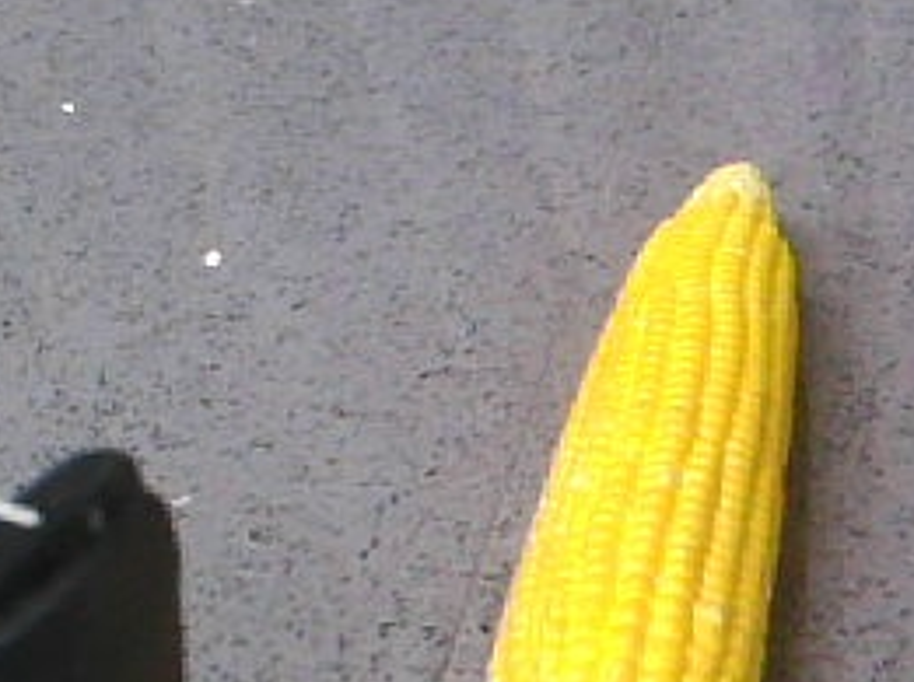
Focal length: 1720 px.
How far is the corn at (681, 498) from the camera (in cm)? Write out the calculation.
True span ≈ 4.9 cm
Opposite edges: (548, 472), (785, 519)
Span in the image = √((785 − 548)² + (519 − 472)²) = 242 px
Distance = focal length × true span / span in the image = 1720 × 4.9 / 242 = 34.8 cm
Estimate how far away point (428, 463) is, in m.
0.416
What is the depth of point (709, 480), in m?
0.344
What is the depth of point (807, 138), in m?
0.508
